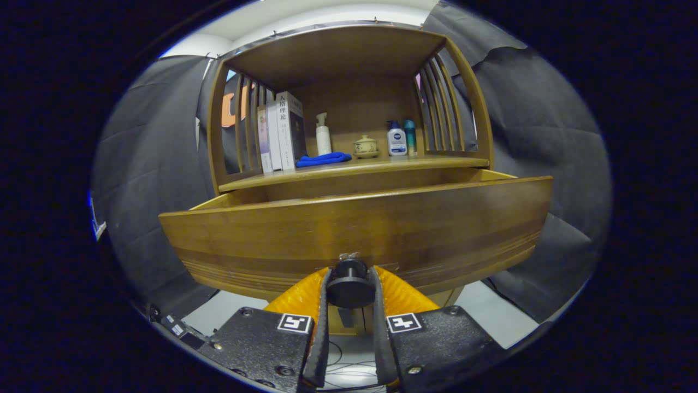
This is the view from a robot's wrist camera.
Next: the small lidded pot at (365, 146) or the wooden drawer at (355, 230), which is closer to the camera?

The wooden drawer

Quick one: depth of the white pump bottle at (324, 135), in centimetres?

54.6 centimeters

What distance separates the blue cloth at (324, 159) from the camera, in centimetres?

47.1 centimeters

How far is the white pump bottle at (324, 135) away from the small lidded pot at (365, 146), in centimetres?

14.7 centimeters

Compare pixel (233, 204) with pixel (259, 115): which one is closer to the camera?

Pixel (233, 204)

Where along the depth axis is pixel (256, 151), counting from the camera, in centimetres?

45.3 centimeters

Tell me the distance from the viewpoint to the round dark knob at (350, 282). (in centimetres)

10.0 centimeters

